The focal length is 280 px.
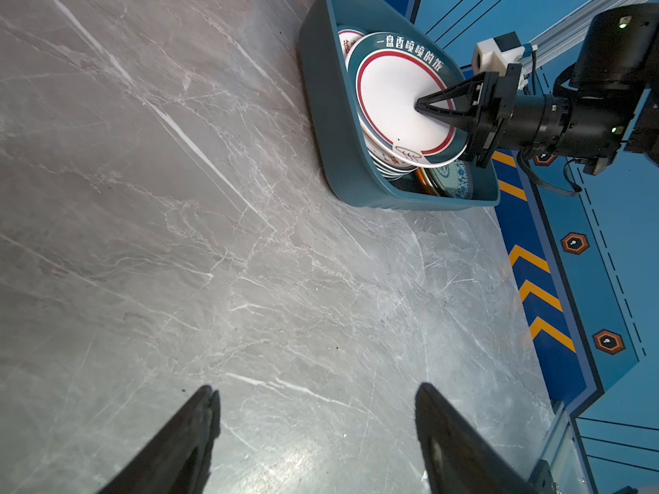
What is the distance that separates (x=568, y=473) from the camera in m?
0.57

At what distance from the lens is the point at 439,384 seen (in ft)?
1.18

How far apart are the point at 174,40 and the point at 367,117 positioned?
7.77 inches

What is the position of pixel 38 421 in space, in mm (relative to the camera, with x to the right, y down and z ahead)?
(-144, 81, 132)

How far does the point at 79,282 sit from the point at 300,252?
0.16 m

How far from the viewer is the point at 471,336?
44.4 cm

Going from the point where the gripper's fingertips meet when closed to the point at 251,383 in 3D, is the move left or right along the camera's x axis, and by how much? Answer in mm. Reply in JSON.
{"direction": "left", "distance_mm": 53}

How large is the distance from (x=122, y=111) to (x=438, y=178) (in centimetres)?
39.2

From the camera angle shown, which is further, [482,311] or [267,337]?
[482,311]

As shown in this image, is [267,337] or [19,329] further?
[267,337]

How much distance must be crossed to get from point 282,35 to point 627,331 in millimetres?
802

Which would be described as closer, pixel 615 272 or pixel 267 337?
pixel 267 337

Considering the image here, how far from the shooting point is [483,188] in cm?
48.0

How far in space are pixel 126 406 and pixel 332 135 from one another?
254 millimetres

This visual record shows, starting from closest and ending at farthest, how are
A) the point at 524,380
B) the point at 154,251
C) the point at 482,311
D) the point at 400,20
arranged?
1. the point at 154,251
2. the point at 400,20
3. the point at 482,311
4. the point at 524,380

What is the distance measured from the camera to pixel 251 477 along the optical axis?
19.0 centimetres

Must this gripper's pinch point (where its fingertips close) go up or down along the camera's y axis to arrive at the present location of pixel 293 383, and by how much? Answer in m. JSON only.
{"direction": "down", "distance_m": 0.055}

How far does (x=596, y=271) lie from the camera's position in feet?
2.00

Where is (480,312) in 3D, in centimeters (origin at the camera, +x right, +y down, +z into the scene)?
(25.6, 10.3, 48.6)

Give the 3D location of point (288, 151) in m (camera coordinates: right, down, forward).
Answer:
(-0.043, -0.092, 0.281)

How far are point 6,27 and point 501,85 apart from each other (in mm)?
409

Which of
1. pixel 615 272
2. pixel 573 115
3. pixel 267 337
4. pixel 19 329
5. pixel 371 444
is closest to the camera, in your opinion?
pixel 19 329

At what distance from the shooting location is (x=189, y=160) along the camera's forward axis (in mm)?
211

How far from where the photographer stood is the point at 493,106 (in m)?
0.31

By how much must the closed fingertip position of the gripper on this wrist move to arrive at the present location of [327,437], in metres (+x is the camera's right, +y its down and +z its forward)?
(0.003, 0.101, 0.142)

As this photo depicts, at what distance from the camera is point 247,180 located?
0.793 feet

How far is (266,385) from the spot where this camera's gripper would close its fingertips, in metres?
0.13
